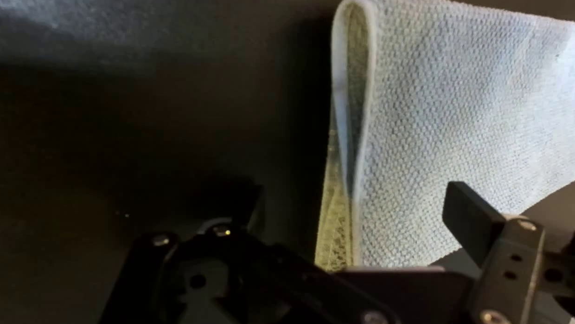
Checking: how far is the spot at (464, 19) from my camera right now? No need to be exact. 19 centimeters
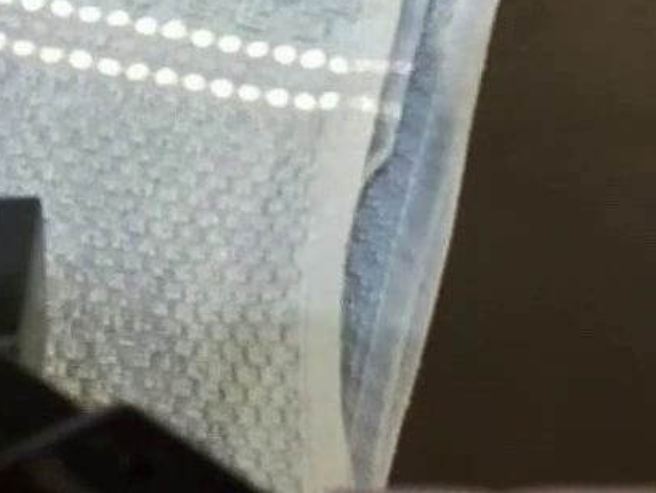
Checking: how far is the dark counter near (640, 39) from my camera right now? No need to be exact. 27 centimeters
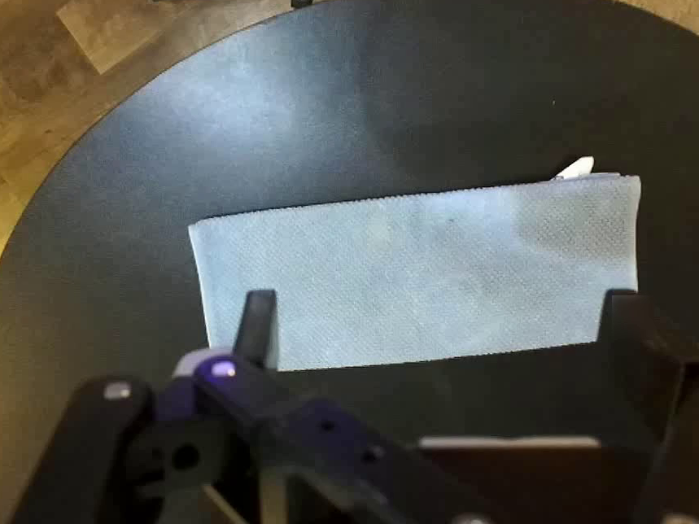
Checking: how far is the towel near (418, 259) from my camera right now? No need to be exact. 59 centimeters
